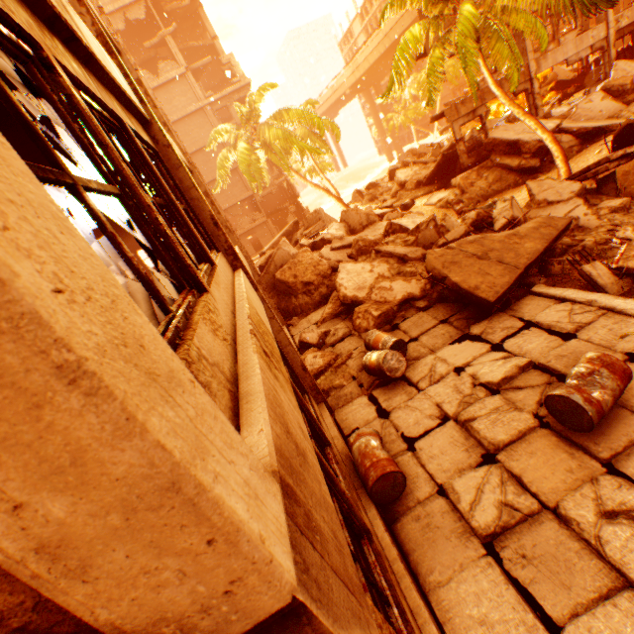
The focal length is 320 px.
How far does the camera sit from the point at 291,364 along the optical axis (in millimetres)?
5887

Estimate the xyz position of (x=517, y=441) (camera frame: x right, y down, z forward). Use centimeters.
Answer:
(270, 167, 426)

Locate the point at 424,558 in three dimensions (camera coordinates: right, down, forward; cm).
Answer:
(123, 276, 363)

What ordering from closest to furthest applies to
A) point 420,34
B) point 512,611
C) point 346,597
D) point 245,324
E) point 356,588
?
1. point 346,597
2. point 356,588
3. point 245,324
4. point 512,611
5. point 420,34

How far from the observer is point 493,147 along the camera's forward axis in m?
15.6

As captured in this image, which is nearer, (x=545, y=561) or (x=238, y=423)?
(x=238, y=423)

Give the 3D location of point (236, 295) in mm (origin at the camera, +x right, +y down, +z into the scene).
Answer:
(-909, -240, 3568)

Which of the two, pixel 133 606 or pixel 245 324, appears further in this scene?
pixel 245 324

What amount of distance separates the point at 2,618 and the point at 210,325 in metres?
1.27

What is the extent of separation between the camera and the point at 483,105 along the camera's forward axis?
638 inches

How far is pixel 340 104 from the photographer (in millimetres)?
79812

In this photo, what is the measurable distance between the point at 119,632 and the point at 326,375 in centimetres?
728

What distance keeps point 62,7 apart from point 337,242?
445 inches

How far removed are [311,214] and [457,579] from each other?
613 inches

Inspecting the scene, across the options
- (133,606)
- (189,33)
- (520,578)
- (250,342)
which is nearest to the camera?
(133,606)

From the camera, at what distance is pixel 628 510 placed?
3.14 m

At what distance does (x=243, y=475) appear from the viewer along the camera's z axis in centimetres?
77

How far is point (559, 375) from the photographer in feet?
15.6

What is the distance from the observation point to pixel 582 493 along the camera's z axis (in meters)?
3.42

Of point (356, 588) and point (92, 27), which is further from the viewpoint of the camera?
point (92, 27)

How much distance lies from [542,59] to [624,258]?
16720 mm

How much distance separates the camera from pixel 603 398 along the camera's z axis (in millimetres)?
3686

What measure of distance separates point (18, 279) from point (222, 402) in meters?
0.94
